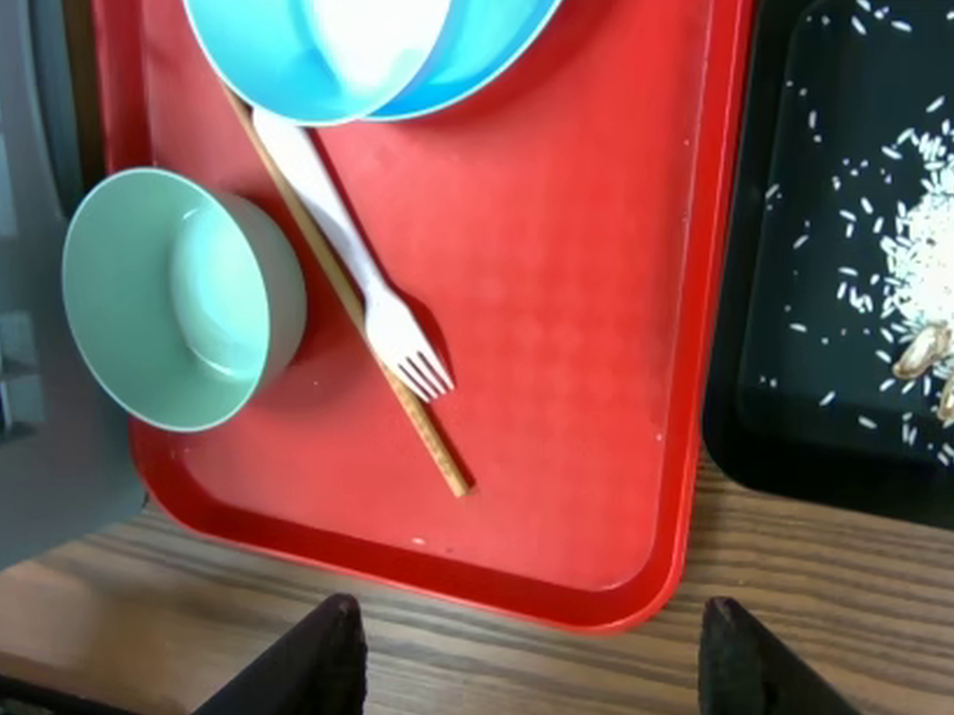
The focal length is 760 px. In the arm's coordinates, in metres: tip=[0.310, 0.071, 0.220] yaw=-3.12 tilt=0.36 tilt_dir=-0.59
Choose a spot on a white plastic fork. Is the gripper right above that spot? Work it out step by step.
White plastic fork: at (394, 334)
Where the gripper would land: (698, 327)
Error right in the image ≈ -0.135 m
Error up in the image ≈ -0.012 m
Image right, in the arm's axes = (cos(yaw), sin(yaw)) = (cos(-3.12), sin(-3.12)) = (-1.000, -0.022)
Image up, in the arm's axes = (-sin(yaw), cos(yaw)) = (0.022, -1.000)
Move = error right × image right + error up × image up = -0.135 × (-1.000, -0.022) + (-0.012) × (0.022, -1.000) = (0.135, 0.015) m
Target = tip + move = (0.310, 0.071) + (0.135, 0.015) = (0.445, 0.086) m
Distance to move = √(0.135² + 0.015²) = 0.136 m
Lined up (within 0.02 m)? 0.136 ≥ 0.02, so no
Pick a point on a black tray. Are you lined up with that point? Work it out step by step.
Black tray: at (794, 448)
Where the gripper would land: (698, 327)
Error right in the image ≈ 0.040 m
Error up in the image ≈ -0.047 m
Image right, in the arm's axes = (cos(yaw), sin(yaw)) = (cos(-3.12), sin(-3.12)) = (-1.000, -0.022)
Image up, in the arm's axes = (-sin(yaw), cos(yaw)) = (0.022, -1.000)
Move = error right × image right + error up × image up = 0.040 × (-1.000, -0.022) + (-0.047) × (0.022, -1.000) = (-0.041, 0.046) m
Target = tip + move = (0.310, 0.071) + (-0.041, 0.046) = (0.269, 0.117) m
Distance to move = √((-0.041)² + 0.046²) = 0.062 m
Lined up (within 0.02 m)? 0.062 ≥ 0.02, so no
